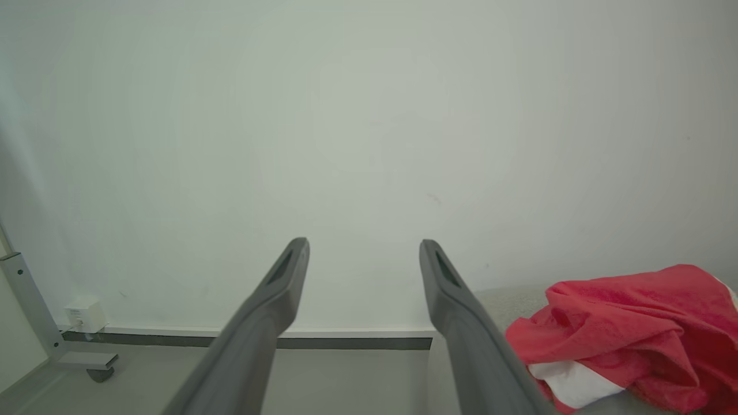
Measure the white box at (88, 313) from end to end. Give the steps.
True size ≈ 9.8 cm
Endpoints: (70, 321), (101, 309)
Size in the image = √((101 - 70)² + (321 - 309)²) = 33 px
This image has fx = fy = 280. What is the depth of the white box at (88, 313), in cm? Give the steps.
Depth = focal length · true size / size in the image = 280 · 9.8 / 33 = 83.2 cm
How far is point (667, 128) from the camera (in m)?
0.541
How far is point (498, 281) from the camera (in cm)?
69.9
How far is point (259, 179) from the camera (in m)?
0.659
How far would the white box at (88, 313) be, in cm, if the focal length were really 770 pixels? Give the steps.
Depth = focal length · true size / size in the image = 770 · 9.8 / 33 = 228.7 cm
